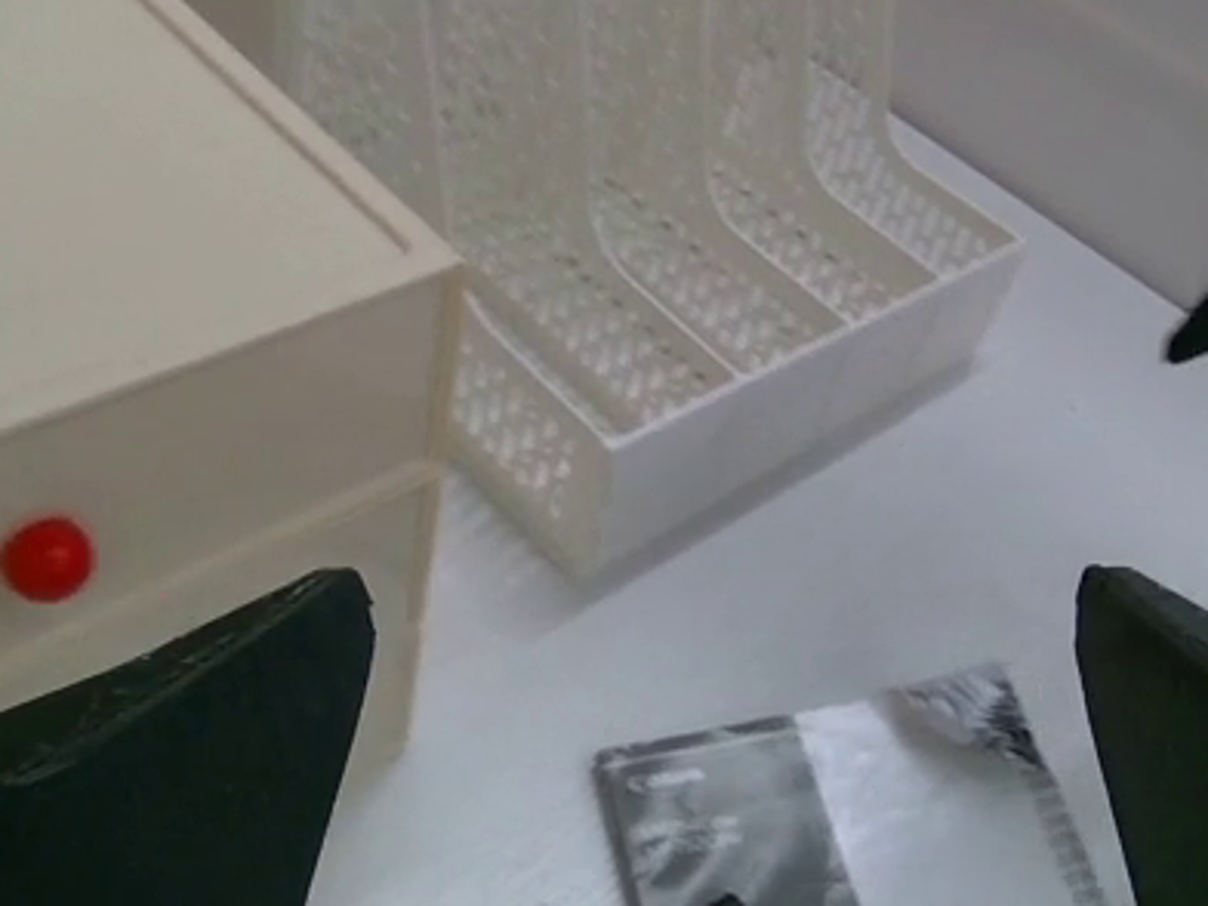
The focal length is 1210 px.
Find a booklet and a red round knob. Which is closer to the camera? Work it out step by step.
Booklet: pixel (892, 830), depth ≈ 50.6 cm
Red round knob: pixel (50, 553), depth ≈ 26.3 cm
Comparison: 26.3 < 50.6
Closer to the camera: red round knob
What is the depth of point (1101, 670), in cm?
14.0
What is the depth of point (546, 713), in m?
0.503
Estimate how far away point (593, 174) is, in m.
0.766
